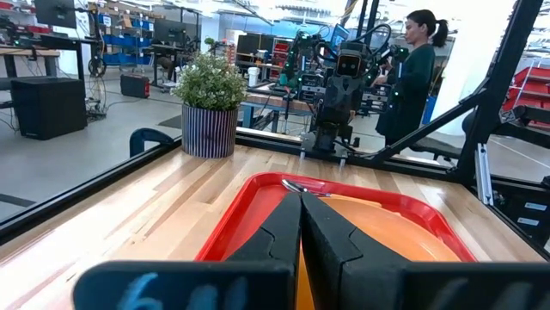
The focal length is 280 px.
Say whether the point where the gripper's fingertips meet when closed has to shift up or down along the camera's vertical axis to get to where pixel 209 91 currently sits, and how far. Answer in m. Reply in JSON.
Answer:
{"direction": "up", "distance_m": 0.160}

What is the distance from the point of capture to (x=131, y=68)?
477.8cm

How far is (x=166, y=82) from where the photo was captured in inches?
194.11

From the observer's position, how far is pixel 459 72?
13.093ft

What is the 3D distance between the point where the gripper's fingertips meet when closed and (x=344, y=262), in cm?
5.1

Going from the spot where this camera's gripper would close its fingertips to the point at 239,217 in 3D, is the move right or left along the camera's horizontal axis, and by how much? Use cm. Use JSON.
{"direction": "left", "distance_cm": 6.7}

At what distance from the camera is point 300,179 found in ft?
1.80

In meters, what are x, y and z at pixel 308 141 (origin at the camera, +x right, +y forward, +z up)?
(0.086, 0.773, 0.044)

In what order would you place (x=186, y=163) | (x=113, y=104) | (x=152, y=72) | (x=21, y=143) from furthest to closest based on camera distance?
1. (x=152, y=72)
2. (x=113, y=104)
3. (x=21, y=143)
4. (x=186, y=163)

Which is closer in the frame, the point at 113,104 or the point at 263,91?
the point at 263,91

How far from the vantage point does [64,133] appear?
304.6 cm

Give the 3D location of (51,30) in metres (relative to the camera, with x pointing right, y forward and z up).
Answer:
(-2.766, 3.374, 1.554)

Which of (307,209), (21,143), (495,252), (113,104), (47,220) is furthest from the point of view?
(113,104)

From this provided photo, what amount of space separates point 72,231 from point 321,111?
0.56m

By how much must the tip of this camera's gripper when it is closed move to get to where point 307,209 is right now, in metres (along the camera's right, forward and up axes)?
(-0.001, -0.021, 0.003)

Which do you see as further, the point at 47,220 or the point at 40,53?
the point at 40,53

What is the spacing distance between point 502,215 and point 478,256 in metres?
0.20

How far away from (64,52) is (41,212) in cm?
409.3

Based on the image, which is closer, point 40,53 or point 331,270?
point 331,270

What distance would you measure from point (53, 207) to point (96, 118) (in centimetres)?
393.1

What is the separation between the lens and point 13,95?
275.7 centimetres

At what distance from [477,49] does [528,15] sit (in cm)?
417.9

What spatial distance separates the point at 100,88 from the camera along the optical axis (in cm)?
427.3

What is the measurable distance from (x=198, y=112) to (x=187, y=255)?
354mm

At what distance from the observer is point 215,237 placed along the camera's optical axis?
343mm

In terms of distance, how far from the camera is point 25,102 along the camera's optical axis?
2762mm

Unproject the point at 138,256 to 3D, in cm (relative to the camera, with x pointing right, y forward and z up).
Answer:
(-16.6, 33.3, -11.8)
